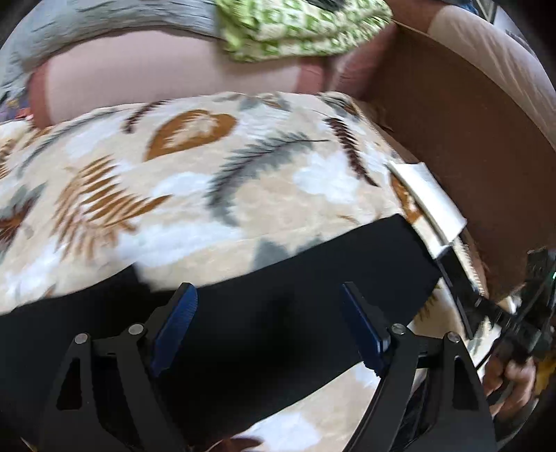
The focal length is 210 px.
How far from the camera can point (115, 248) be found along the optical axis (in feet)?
0.540

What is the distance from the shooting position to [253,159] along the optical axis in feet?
0.902

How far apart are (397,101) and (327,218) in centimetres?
50.1

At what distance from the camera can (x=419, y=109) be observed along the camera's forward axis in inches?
15.44

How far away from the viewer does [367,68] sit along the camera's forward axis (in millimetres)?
458

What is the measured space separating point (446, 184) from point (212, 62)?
0.610 metres

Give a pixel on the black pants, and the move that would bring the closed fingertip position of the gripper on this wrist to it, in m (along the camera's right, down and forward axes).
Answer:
[278,312], offset (0.009, 0.032, 0.027)

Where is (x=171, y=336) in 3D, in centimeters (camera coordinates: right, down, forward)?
(-4.1, 4.7, 7.7)

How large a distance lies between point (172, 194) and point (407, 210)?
34.5 centimetres

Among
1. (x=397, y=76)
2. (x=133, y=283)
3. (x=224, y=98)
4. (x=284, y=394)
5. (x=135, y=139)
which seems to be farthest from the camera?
(x=397, y=76)

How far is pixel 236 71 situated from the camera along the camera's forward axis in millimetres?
383

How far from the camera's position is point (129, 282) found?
0.480 ft

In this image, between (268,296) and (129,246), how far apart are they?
134mm

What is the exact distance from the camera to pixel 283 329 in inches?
5.91

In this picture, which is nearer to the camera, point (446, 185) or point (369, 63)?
point (446, 185)

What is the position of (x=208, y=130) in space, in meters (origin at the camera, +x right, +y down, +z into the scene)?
(-0.089, -0.147, 0.296)

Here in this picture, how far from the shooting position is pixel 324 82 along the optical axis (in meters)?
0.504

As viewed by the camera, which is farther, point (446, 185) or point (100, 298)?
point (446, 185)
